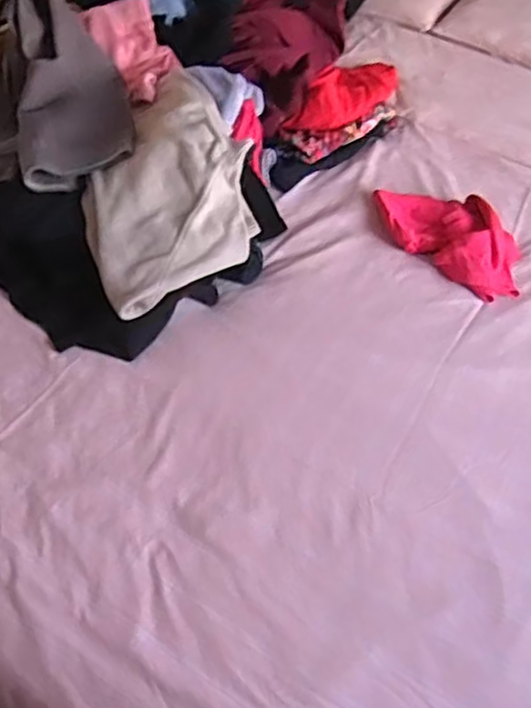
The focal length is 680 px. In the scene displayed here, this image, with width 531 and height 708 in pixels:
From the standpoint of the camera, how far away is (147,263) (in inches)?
45.33

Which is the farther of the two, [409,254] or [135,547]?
[409,254]

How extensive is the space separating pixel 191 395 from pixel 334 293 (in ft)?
1.093

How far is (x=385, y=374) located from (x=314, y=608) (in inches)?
15.65

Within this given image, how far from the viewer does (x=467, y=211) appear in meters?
1.371

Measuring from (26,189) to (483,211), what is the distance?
34.17 inches

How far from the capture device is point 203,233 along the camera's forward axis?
3.758ft

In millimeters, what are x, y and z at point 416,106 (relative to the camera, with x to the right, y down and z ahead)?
(351, -576, 1588)

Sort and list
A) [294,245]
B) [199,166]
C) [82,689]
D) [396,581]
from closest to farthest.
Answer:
[82,689], [396,581], [199,166], [294,245]

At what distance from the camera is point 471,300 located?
4.125 feet

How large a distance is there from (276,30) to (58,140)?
0.576 metres

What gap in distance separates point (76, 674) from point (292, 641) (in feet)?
0.884

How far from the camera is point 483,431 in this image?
107.4 centimetres

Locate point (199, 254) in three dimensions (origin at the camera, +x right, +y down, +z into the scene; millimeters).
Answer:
(-111, -166, 1138)

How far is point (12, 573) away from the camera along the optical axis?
890 mm

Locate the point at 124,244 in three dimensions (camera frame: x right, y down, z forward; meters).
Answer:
(-0.240, -0.186, 1.158)

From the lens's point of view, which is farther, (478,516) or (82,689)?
(478,516)

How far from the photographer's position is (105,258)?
3.811 ft

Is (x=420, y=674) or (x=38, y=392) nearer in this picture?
(x=420, y=674)

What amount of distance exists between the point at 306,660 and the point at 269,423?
1.137ft

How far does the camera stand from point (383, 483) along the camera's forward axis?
39.64 inches

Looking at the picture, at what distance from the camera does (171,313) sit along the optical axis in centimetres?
118.0

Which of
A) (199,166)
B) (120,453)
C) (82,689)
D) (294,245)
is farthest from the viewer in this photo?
(294,245)
